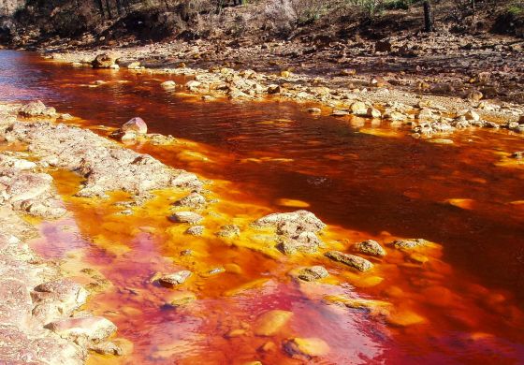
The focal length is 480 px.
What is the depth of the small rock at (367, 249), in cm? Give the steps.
Edge pixels: (353, 245), (386, 254)
Actual size: about 34.3 cm
Apparent size = sqrt((386 - 353)^2 + (254 - 245)^2) = 34 px
Distance = focal length * actual size / apparent size = 480 * 34.3 / 34 = 484.2 cm
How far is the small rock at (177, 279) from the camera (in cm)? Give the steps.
Edge pixels: (158, 281), (192, 273)
Actual size: about 29.9 cm
Apparent size = sqrt((192 - 158)^2 + (281 - 273)^2) = 35 px
Distance = focal length * actual size / apparent size = 480 * 29.9 / 35 = 410.1 cm
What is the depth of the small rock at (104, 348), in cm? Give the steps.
Edge pixels: (90, 347), (121, 350)
Actual size: about 21.1 cm
Apparent size = sqrt((121 - 90)^2 + (350 - 347)^2) = 31 px
Distance = focal length * actual size / apparent size = 480 * 21.1 / 31 = 326.7 cm
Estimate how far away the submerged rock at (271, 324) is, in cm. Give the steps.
Edge pixels: (283, 310), (258, 335)
Actual size: about 26.8 cm
Apparent size = sqrt((283 - 258)^2 + (335 - 310)^2) = 35 px
Distance = focal length * actual size / apparent size = 480 * 26.8 / 35 = 367.5 cm
